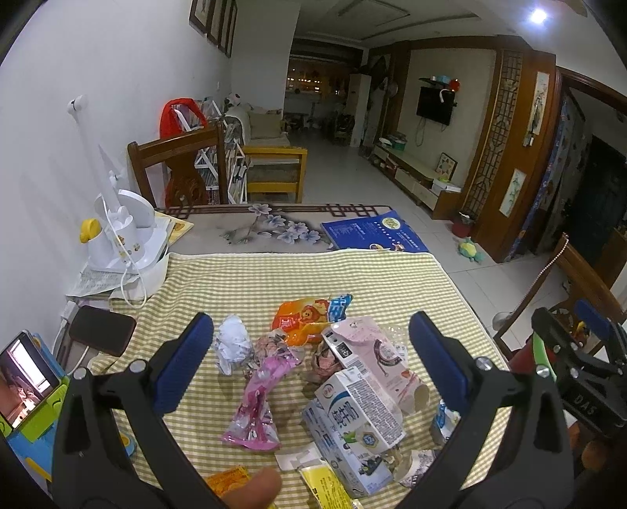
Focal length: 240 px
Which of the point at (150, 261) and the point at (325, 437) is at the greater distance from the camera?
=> point at (150, 261)
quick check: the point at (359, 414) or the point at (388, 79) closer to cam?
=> point at (359, 414)
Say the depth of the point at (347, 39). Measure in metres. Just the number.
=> 3.649
